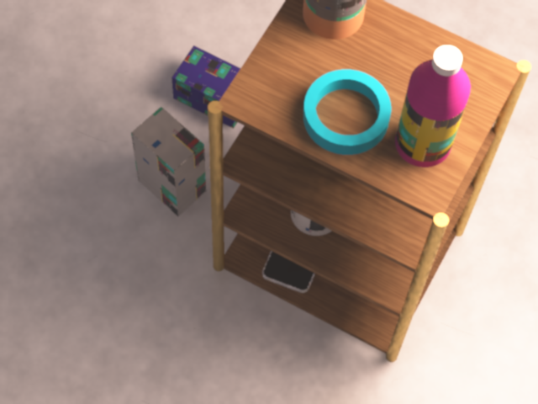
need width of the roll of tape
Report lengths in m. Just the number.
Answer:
0.10
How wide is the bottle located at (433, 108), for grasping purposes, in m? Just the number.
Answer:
0.07
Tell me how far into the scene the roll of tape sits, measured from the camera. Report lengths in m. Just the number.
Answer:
1.52
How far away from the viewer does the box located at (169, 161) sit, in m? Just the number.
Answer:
1.86
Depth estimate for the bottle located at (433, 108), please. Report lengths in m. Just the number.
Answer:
1.37
